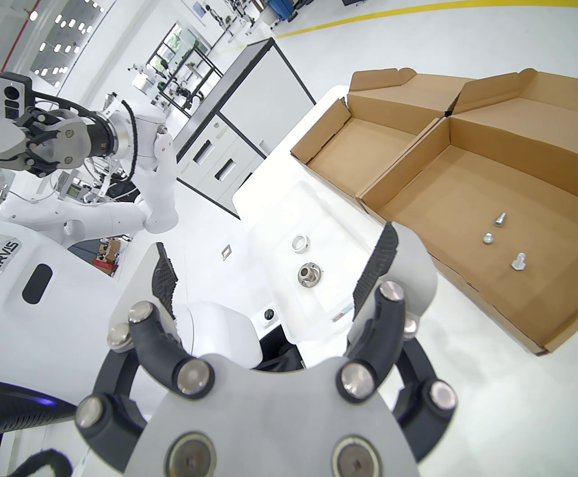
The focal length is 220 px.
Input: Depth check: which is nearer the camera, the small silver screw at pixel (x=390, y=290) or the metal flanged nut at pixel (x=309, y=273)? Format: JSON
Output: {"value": "small silver screw"}
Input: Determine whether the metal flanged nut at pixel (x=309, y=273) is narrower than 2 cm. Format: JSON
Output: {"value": false}
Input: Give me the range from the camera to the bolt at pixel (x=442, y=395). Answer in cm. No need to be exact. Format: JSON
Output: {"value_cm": 6}
